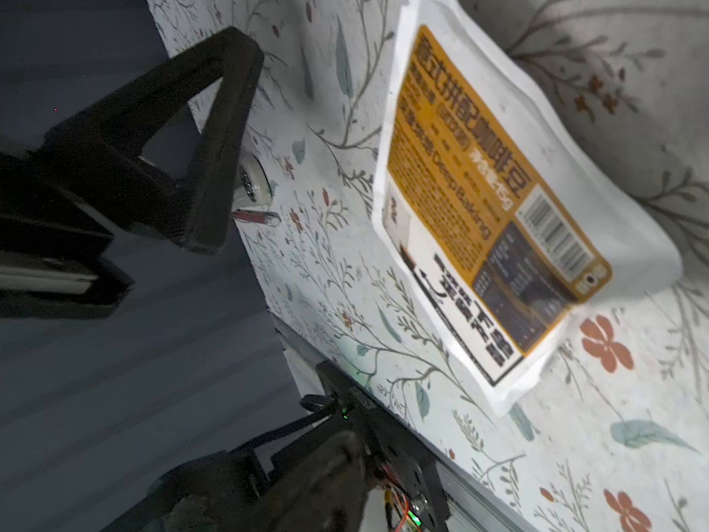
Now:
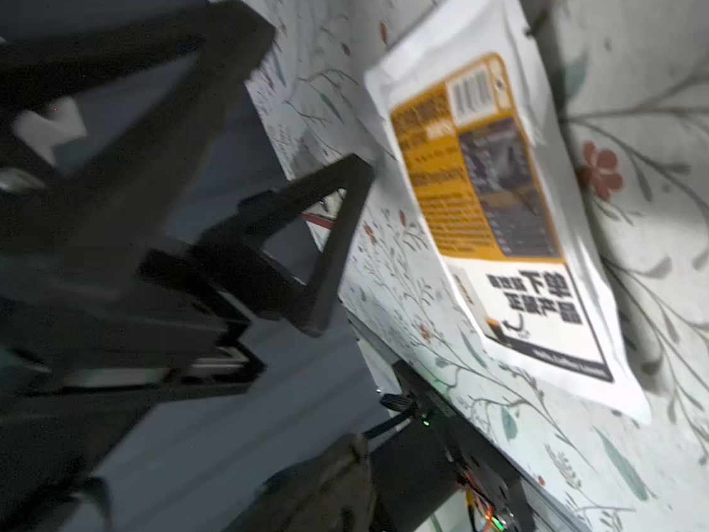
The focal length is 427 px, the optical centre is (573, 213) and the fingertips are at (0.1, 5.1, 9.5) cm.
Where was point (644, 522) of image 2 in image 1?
[533, 465]
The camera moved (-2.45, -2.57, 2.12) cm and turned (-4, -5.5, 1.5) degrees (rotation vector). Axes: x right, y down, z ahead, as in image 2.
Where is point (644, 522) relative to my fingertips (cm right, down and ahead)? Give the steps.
Match in image 1: (533, 465)
Lens distortion: small
With the camera's turn undone = (533, 465) rotated by (4, 5.5, -1.5) degrees = (581, 426)
Parallax in y = 426 - 522 = -96 px
Pixels from centre = 426 - 213 = 213 px
Depth = (focal length * move down - pixels from centre * move ahead) / parallax = (427 * (-2.57) - 213 * 2.12) / (-96) = (-1097.39 - 451.56) / (-96) = -1548.95 / (-96) = 16.1 cm
Right of the camera ~ 2.7 cm
Down from the camera ~ 10.9 cm
Offset = (right, down, depth) - fingertips = (2.7, 10.9, 16.1) - (0.1, 5.1, 9.5) = (2.6, 5.8, 6.6) cm
Would the fingertips close on that exact spot? no
